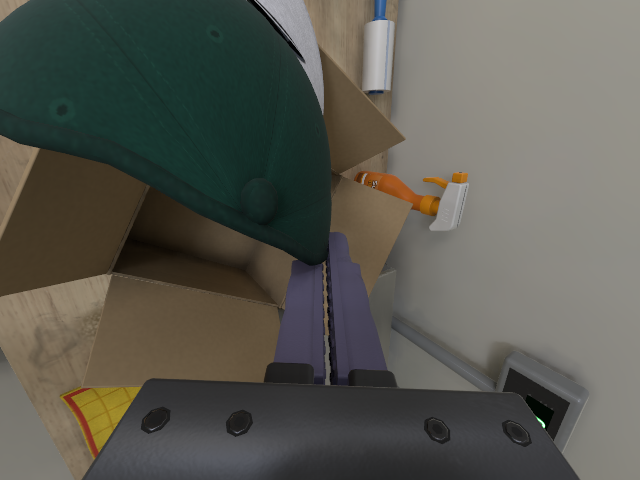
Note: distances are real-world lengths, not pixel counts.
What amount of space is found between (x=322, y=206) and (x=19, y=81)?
94 millimetres

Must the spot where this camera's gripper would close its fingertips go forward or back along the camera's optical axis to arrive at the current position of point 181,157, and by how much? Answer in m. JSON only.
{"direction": "back", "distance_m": 0.097}

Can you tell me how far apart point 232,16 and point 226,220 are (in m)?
0.07

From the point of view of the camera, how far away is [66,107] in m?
0.06

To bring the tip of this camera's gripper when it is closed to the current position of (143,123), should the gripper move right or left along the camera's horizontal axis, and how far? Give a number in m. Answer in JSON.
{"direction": "left", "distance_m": 0.046}

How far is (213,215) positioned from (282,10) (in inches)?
6.20

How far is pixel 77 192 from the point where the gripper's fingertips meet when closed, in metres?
0.17

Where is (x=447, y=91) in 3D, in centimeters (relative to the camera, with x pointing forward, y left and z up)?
(47.9, -22.1, 25.7)

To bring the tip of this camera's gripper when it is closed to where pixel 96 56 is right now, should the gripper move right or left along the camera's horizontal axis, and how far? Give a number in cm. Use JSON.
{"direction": "left", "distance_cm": 5.7}

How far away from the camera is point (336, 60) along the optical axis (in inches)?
18.73

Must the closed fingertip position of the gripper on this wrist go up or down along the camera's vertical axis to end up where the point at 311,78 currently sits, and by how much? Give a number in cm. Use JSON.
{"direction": "up", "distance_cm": 11.5}

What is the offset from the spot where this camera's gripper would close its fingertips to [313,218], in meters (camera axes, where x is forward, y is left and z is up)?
(-0.057, 0.005, 0.011)

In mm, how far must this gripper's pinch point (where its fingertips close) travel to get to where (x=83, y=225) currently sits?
184

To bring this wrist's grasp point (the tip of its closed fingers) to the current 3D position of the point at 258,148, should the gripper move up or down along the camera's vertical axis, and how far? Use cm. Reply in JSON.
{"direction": "up", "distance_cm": 3.0}

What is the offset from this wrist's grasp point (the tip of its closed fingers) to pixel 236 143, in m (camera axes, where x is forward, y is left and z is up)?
(-0.090, 0.026, 0.030)

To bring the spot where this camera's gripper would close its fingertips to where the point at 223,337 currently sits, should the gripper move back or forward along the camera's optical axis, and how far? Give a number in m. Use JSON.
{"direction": "forward", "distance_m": 0.133}

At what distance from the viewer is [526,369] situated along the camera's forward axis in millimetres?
421

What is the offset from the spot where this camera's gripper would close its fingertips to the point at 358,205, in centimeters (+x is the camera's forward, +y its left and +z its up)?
(20.4, -4.9, 4.9)

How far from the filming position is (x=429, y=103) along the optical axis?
51.1 centimetres

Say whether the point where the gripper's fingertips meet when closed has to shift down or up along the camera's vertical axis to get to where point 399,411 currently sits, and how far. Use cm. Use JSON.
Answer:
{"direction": "down", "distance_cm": 3.2}
